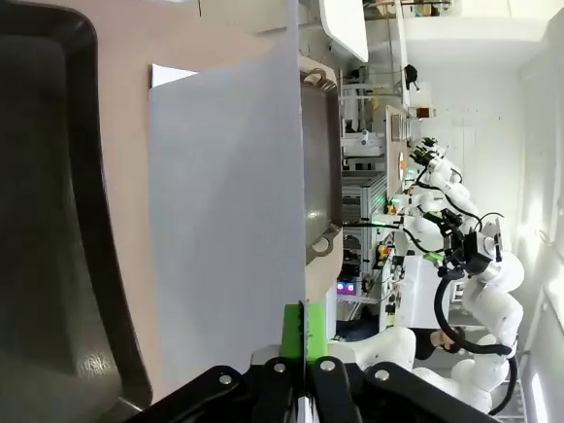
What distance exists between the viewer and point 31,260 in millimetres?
229

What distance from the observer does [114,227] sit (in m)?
0.313

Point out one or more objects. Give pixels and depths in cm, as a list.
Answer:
- tray (35, 220): 23.2 cm

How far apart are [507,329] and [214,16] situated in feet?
6.602

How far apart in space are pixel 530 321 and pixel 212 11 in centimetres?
457.0

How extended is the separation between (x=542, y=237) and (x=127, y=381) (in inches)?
177.35

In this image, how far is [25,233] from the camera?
0.734 feet

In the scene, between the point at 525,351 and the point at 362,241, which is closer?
the point at 362,241

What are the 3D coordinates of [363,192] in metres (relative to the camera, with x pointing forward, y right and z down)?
(2.252, 0.532, -0.127)

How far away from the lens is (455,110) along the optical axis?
14.434ft

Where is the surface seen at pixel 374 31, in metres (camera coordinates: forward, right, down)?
(3.588, 1.056, -2.069)

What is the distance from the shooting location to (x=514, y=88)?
155.39 inches

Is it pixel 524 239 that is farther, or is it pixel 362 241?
pixel 524 239

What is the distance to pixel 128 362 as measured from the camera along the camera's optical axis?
30.7 centimetres

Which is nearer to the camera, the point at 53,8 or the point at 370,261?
the point at 53,8

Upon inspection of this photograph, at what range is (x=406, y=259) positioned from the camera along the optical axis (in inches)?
102.18

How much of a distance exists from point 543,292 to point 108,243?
14.295 feet

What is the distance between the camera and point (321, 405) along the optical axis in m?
0.081
